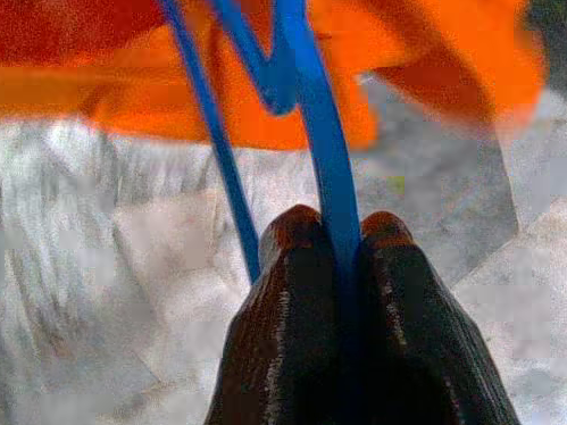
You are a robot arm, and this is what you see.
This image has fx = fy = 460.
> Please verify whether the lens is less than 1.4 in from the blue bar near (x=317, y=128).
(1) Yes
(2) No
(2) No
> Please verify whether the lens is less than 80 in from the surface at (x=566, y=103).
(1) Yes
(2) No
(1) Yes
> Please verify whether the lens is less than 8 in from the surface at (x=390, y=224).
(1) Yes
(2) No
(1) Yes
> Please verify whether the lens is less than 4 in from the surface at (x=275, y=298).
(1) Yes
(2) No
(1) Yes
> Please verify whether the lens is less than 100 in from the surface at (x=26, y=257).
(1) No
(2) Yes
(2) Yes
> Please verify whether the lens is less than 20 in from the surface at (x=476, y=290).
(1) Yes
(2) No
(2) No
